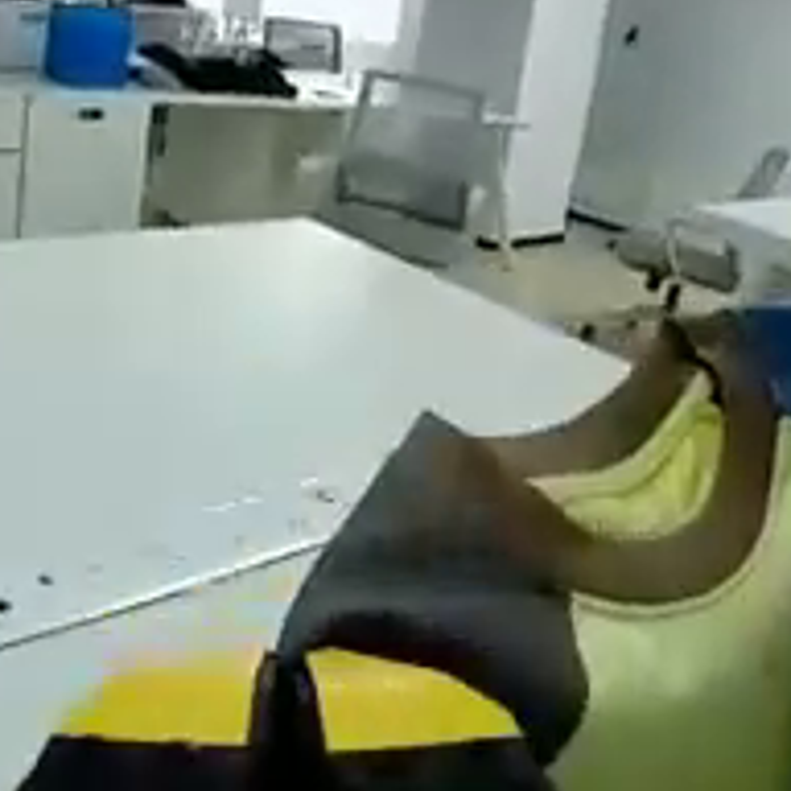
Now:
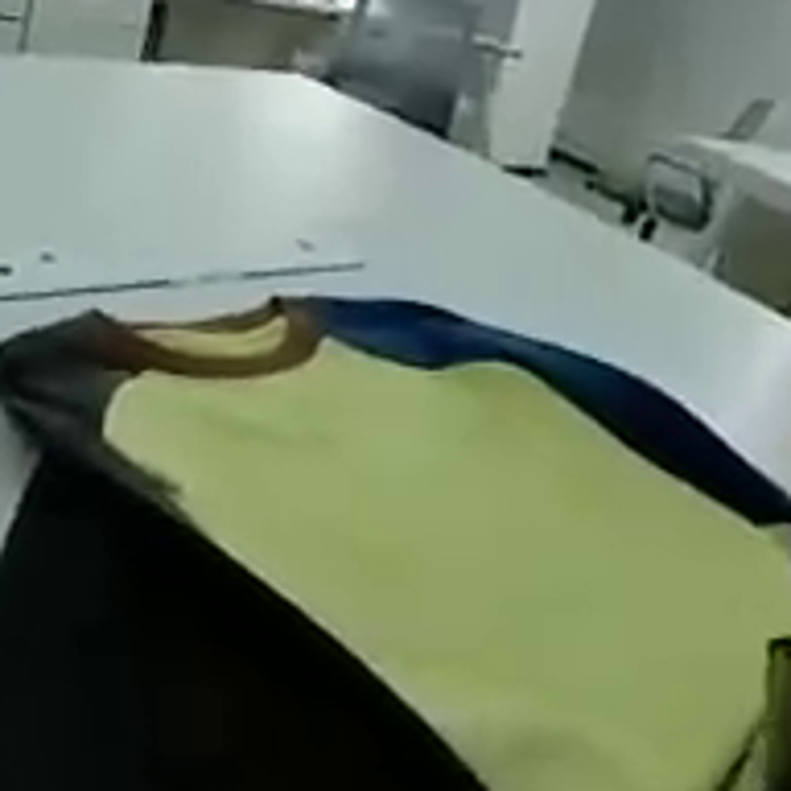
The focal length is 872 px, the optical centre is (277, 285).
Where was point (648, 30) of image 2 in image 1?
[653, 82]
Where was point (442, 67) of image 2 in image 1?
[451, 153]
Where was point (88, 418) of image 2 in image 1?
out of view
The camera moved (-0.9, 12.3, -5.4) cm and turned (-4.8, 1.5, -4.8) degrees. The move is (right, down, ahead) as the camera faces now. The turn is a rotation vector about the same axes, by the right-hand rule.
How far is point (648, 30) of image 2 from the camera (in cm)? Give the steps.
Same point in image 1: (653, 82)
Lens distortion: too large to triangulate
Depth by eye ≈ 484.4 cm
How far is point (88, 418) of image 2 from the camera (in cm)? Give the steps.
Same point in image 1: out of view, so can't triangulate
Depth by eye ≈ 32.5 cm
